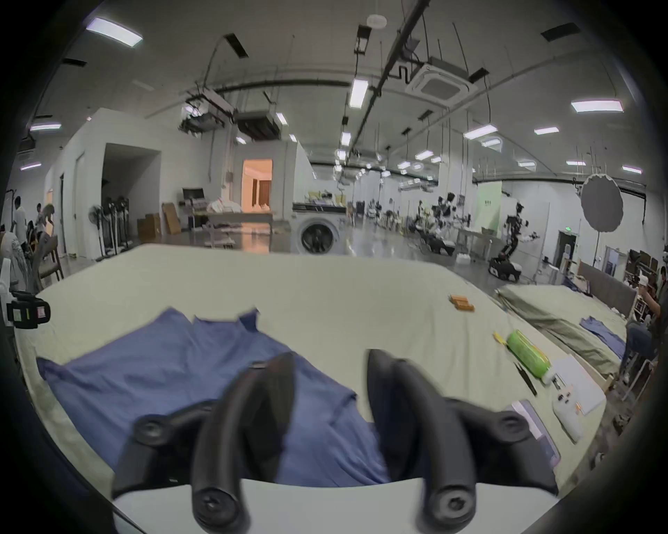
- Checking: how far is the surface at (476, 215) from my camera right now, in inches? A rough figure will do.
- 179 in
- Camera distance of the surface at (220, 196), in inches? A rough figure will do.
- 223 in
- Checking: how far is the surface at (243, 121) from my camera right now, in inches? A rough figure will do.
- 173 in
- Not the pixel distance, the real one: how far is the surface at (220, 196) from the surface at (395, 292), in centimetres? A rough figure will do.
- 689 cm
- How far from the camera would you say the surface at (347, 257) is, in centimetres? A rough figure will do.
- 108 cm
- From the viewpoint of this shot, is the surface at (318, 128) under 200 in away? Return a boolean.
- false
